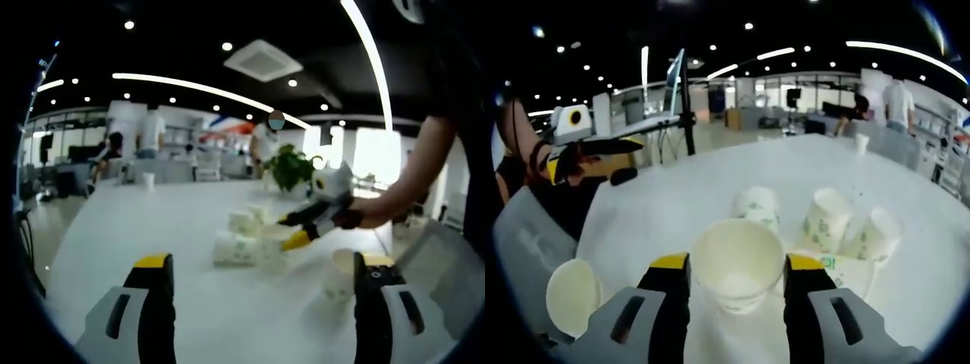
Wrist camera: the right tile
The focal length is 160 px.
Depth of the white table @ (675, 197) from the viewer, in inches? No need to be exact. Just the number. 13
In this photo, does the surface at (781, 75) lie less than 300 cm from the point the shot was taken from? no
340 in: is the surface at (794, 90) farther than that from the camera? no
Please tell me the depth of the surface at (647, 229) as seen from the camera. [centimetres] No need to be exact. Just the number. 24
